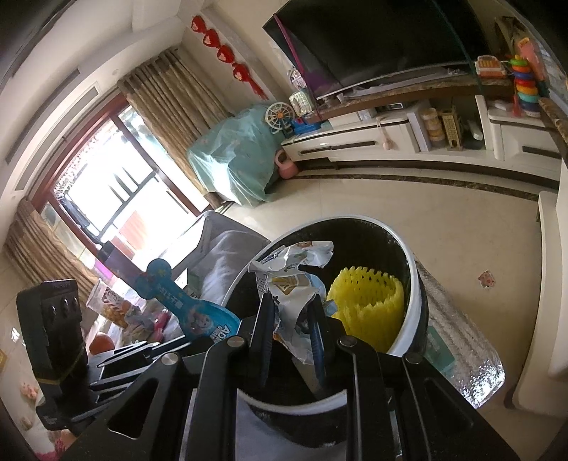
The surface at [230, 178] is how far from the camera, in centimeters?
It's about 167.3 centimeters away.

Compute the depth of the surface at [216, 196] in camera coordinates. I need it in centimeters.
It's 237.9 centimeters away.

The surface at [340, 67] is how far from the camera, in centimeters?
93.1 centimeters or so.

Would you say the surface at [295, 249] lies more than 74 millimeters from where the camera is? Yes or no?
Yes.

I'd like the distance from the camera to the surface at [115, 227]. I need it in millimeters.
Estimated at 2729 millimeters.

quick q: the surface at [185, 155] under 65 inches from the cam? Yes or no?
No.

